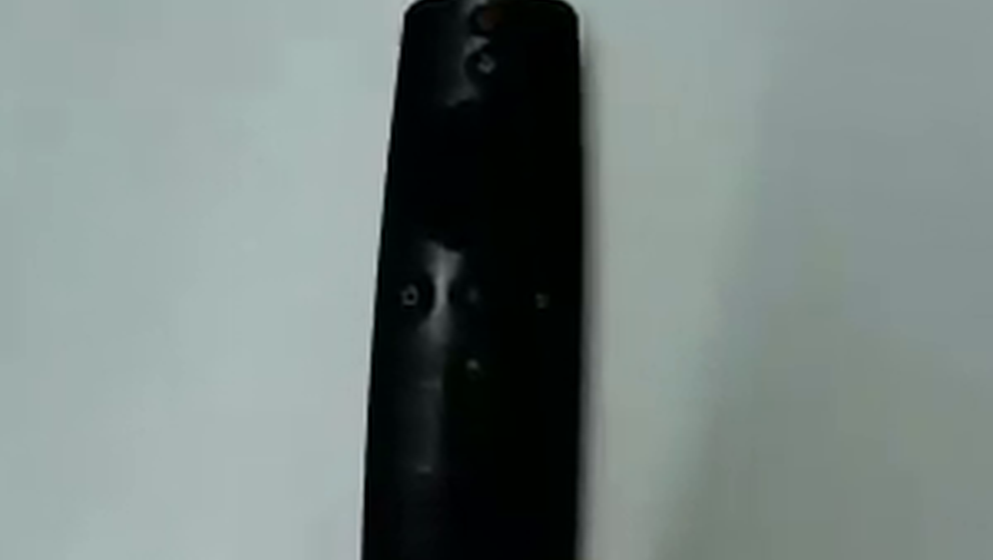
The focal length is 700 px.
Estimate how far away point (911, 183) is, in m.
0.138
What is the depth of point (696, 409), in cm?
13.1
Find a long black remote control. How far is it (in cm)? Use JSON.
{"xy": [478, 333], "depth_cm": 11.5}
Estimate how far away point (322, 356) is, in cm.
13.7
